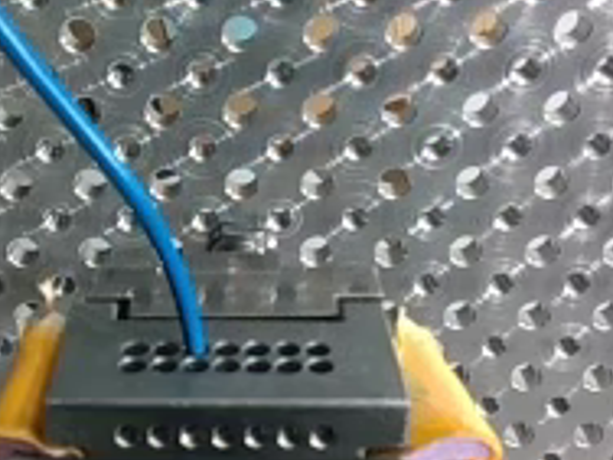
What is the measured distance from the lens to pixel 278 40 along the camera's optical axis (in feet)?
0.800

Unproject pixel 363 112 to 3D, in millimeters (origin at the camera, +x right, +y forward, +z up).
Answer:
(15, 253, 30)

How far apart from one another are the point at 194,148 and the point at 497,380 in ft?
0.367

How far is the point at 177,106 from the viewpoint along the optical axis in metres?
0.253

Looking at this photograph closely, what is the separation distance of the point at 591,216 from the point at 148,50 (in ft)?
0.412

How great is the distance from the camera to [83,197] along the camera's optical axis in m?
0.259

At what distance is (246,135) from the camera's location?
25.4 centimetres

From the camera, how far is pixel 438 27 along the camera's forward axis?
245mm

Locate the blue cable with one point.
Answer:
(50, 83)

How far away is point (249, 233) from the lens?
265 millimetres

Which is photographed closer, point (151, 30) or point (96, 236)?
point (151, 30)

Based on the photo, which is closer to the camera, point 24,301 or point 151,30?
point 151,30

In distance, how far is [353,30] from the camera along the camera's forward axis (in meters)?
0.244

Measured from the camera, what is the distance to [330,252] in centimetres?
27.1

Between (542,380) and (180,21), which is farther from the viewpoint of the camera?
(542,380)

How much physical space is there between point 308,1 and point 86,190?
0.254ft

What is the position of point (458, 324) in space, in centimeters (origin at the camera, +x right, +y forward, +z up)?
(4.3, 28.5, -2.7)

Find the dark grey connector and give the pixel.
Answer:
(226, 370)

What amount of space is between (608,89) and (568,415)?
100mm
